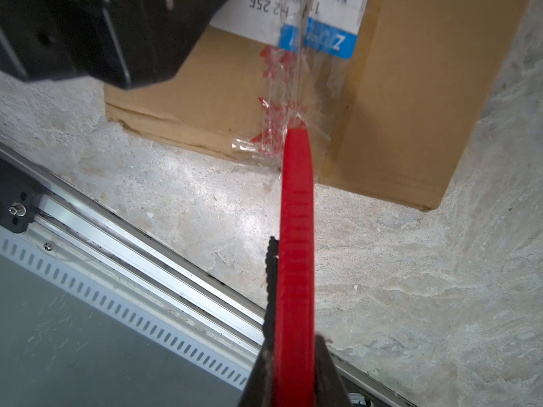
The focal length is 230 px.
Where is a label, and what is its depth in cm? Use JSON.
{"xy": [263, 20], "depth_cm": 11.2}
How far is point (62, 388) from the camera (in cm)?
36.9
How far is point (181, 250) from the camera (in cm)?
29.5
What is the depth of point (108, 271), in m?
0.30
